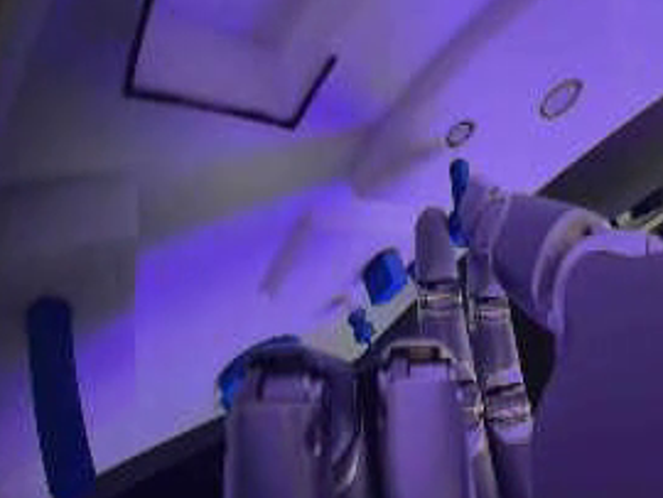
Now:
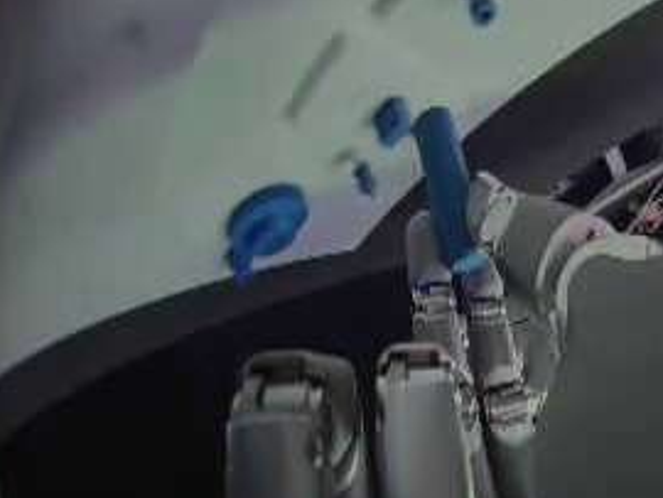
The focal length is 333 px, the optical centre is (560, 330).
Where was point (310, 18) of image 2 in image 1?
[269, 212]
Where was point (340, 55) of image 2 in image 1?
[313, 234]
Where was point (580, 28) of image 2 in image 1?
[588, 138]
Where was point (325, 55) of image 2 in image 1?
[296, 238]
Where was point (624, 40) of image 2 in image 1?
[634, 134]
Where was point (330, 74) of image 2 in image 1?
[306, 252]
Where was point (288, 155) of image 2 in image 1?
[275, 321]
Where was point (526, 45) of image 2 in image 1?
[529, 168]
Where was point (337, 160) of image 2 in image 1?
[330, 310]
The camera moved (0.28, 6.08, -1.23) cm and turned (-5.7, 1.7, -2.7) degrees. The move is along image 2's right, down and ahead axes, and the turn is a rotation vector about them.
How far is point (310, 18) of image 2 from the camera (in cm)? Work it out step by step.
In image 1: (269, 212)
Lens distortion: too large to triangulate
Depth by eye ≈ 9.4 cm
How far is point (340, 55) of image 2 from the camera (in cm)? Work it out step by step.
In image 1: (313, 234)
Lens distortion: too large to triangulate
Depth by eye ≈ 12.2 cm
